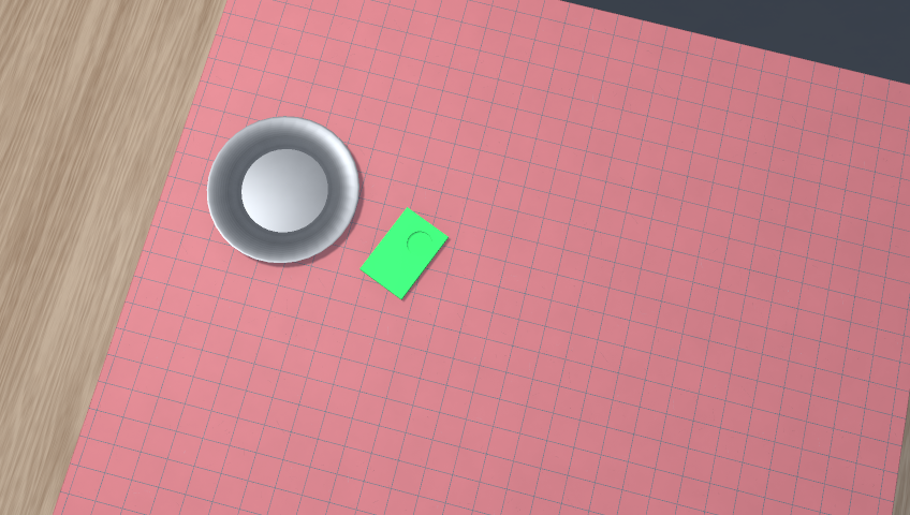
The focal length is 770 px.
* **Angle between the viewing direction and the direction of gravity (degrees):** 11 deg
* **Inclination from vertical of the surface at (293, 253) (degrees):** 80 deg
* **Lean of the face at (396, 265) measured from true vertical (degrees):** 90 deg
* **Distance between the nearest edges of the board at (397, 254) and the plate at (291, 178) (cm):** 4.9 cm
